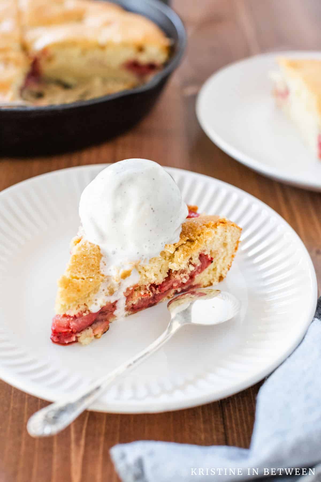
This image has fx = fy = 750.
Which of these is closer to the viewer: the scoop of vanilla ice cream or the spoon handle?
=> It looks like the spoon handle is nearer.
how long is the spoon handle
In meters, please.
=> close to 0.092m
What's the 3D distance the scoop of vanilla ice cream at (132,211) to the spoon handle at (83,400), in meters?
=> My estimate is 0.121m.
How far should the jaws open to grab the scoop of vanilla ice cream, in meters?
=> 0.058m or so.
camera to the silver spoon distance pls
In meters, please.
=> Roughly 0.449m.
